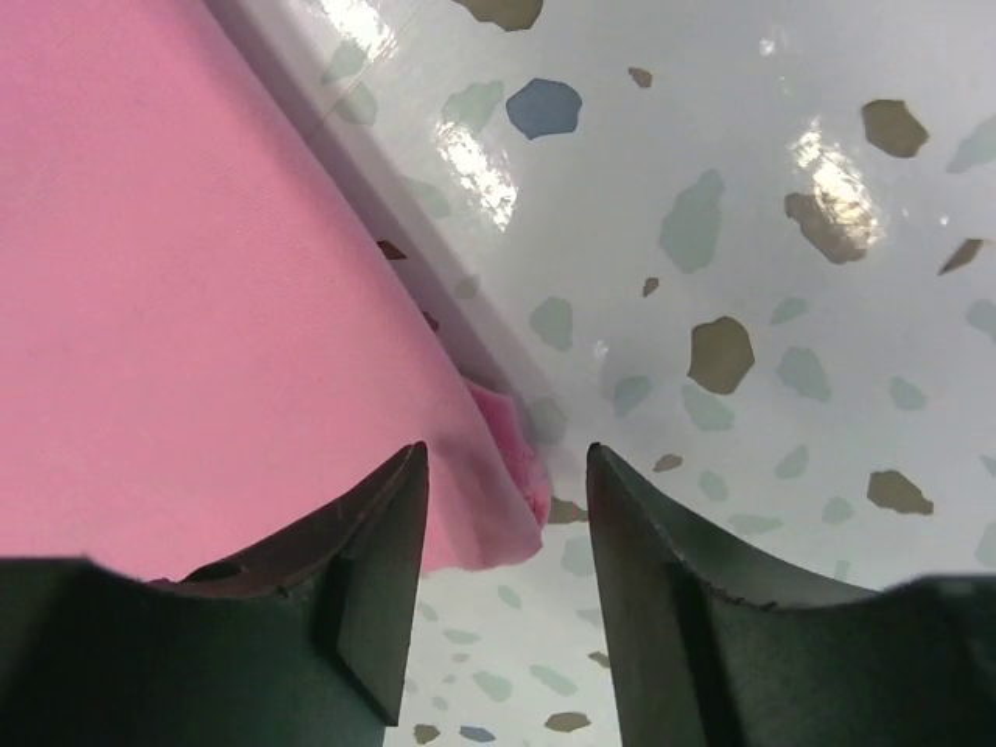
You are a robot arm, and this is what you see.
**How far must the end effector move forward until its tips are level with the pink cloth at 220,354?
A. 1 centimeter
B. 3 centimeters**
B. 3 centimeters

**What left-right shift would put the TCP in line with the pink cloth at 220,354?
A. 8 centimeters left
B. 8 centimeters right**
A. 8 centimeters left

